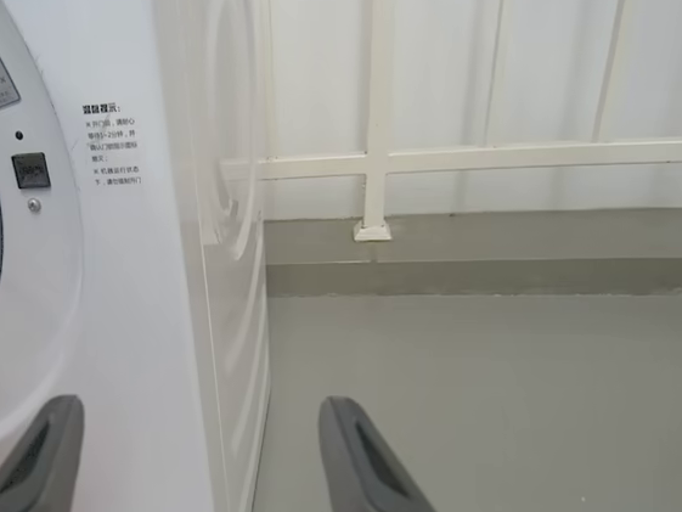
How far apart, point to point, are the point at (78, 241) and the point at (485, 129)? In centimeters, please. That's roughly 107.7 cm.
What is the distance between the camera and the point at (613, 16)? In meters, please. Estimated at 1.302 m.
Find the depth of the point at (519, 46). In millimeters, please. Roughly 1315 mm.
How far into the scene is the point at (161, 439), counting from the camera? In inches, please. Maybe 16.3 in.
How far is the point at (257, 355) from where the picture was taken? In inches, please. It's about 28.2 in away.
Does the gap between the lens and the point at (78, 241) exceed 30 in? no
